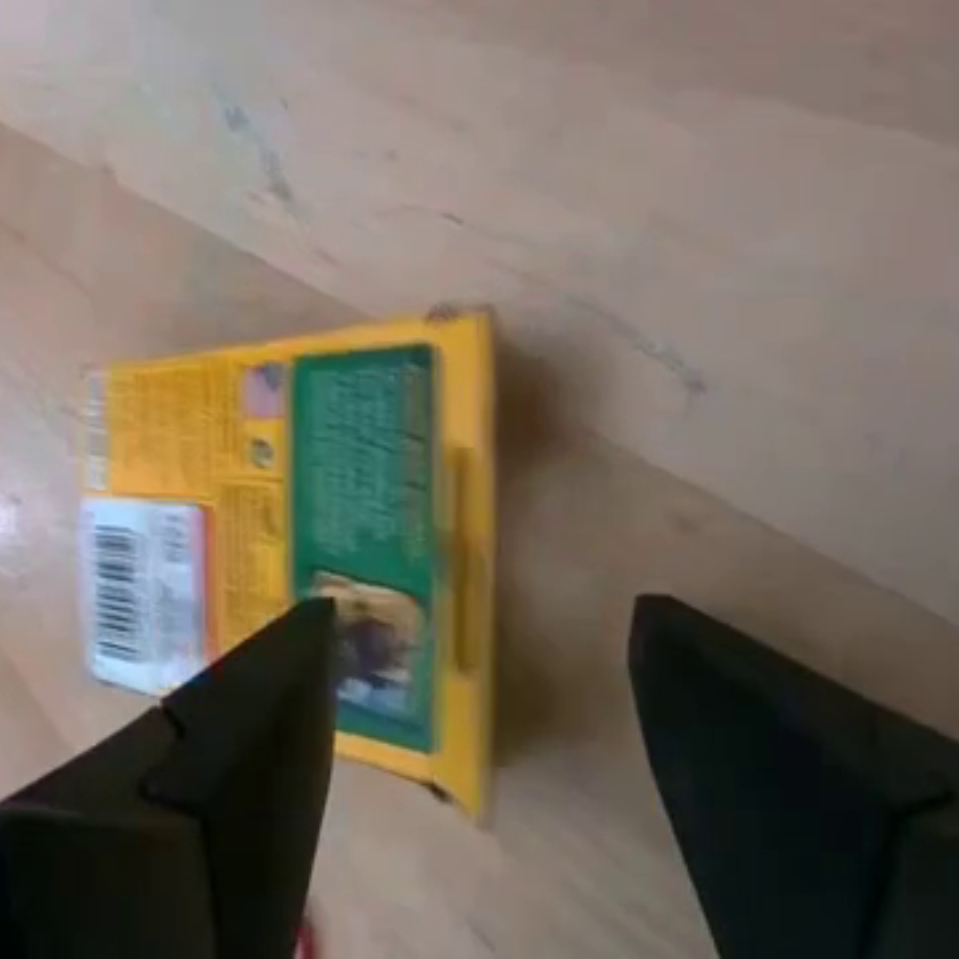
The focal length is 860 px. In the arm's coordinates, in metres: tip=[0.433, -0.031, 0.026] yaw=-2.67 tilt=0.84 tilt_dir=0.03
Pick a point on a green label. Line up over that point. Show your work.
Green label: at (360, 478)
Where the gripper would land: (576, 609)
Gap right in the image ≈ -0.027 m
Gap up in the image ≈ 0.018 m
Image right, in the arm's axes = (cos(yaw), sin(yaw)) = (cos(-2.67), sin(-2.67)) = (-0.891, -0.454)
Image up, in the arm's axes = (-sin(yaw), cos(yaw)) = (0.454, -0.891)
Move = gap right × image right + gap up × image up = -0.027 × (-0.891, -0.454) + 0.018 × (0.454, -0.891) = (0.032, -0.004) m
Goal = tip + move = (0.433, -0.031) + (0.032, -0.004) = (0.465, -0.035) m
Length of the move = √(0.032² + (-0.004)²) = 0.032 m
Already lined up (within 0.02 m)? 0.032 ≥ 0.02, so no
